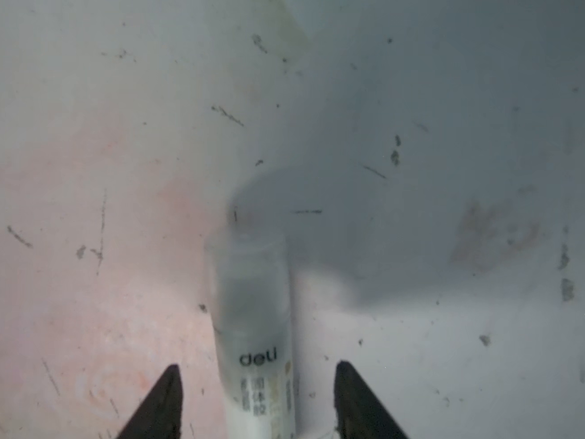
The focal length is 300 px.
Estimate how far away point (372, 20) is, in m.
0.089
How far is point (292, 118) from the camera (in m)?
0.097
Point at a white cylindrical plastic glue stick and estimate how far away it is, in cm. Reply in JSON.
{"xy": [260, 433], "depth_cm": 9.6}
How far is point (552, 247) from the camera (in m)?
0.105
